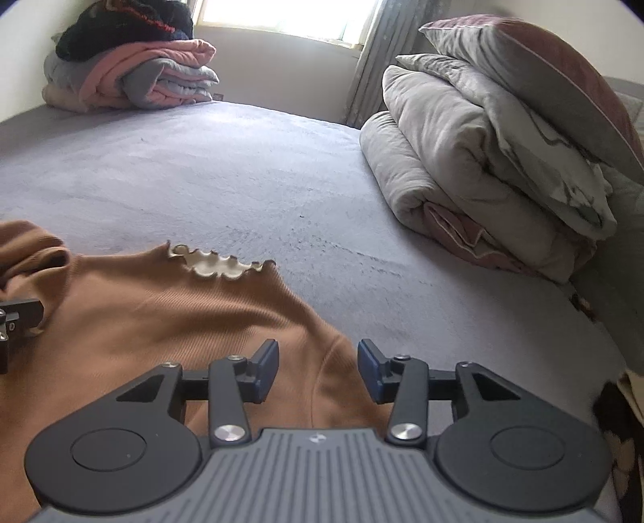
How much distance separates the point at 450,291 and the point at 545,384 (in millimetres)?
176

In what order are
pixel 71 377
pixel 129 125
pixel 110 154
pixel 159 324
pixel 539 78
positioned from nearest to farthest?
pixel 71 377 → pixel 159 324 → pixel 539 78 → pixel 110 154 → pixel 129 125

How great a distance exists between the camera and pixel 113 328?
0.189 meters

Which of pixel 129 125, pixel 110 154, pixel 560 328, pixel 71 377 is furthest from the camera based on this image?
pixel 129 125

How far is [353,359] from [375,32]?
6.971 feet

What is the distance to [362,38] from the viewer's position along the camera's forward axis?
1.724 meters

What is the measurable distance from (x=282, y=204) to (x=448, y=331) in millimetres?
286

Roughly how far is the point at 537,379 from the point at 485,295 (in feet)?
0.491

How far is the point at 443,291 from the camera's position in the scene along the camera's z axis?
1.171 feet

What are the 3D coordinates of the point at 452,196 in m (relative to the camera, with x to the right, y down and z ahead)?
(0.211, -0.120, 0.428)

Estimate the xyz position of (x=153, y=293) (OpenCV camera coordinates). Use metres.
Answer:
(-0.139, 0.018, 0.227)

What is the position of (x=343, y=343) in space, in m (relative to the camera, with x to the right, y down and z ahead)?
(0.020, 0.055, 0.226)

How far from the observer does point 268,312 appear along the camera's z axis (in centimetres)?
24.1

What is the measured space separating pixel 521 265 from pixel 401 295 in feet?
1.090

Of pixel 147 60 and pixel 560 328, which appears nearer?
pixel 560 328

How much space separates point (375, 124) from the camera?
2.309ft

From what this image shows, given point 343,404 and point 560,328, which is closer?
point 343,404

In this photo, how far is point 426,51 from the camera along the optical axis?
156.3 centimetres

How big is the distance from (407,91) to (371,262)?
455mm

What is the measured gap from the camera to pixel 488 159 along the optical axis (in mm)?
361

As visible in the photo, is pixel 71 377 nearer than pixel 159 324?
Yes

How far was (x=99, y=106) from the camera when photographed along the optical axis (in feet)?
2.236

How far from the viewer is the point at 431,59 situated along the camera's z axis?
541 mm
